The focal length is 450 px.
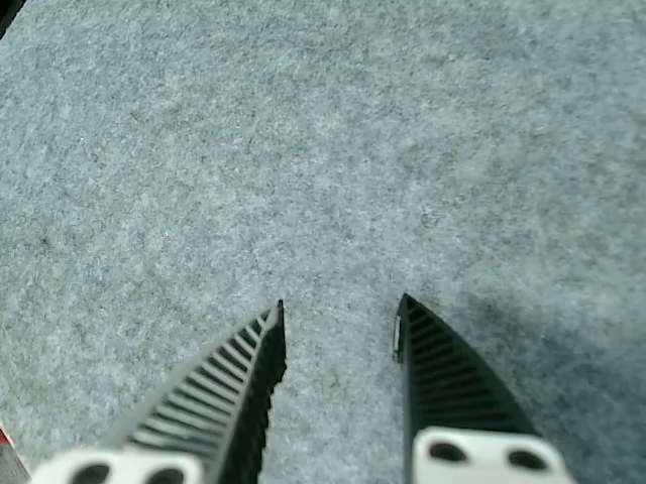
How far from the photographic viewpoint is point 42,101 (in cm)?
27.9

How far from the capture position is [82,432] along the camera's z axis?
196 millimetres

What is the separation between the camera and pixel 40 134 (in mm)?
269

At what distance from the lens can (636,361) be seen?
5.13 inches

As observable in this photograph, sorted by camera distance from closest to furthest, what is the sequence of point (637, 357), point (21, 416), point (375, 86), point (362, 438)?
point (637, 357)
point (362, 438)
point (375, 86)
point (21, 416)

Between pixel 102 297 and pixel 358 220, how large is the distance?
0.128 m

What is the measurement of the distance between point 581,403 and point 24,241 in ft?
0.874

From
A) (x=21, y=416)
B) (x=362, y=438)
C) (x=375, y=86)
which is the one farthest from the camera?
(x=21, y=416)

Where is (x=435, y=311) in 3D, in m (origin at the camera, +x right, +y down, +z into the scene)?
(0.039, 0.023, 0.156)

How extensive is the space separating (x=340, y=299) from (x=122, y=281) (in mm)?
109

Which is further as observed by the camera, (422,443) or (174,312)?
(174,312)

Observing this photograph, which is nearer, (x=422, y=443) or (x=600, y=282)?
(x=422, y=443)

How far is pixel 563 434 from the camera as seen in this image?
132mm

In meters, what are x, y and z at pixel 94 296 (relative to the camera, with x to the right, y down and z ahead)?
(-0.107, 0.026, 0.216)

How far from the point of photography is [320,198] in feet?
0.607

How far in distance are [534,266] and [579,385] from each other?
0.123ft

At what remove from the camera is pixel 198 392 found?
0.303 ft

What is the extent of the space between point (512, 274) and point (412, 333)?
0.055 m

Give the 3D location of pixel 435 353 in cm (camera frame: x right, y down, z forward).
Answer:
(2.6, 2.5, 10.4)

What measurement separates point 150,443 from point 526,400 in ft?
0.358

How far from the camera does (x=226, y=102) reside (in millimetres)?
220

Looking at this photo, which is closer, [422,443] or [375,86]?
[422,443]

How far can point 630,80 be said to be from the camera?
0.152 m
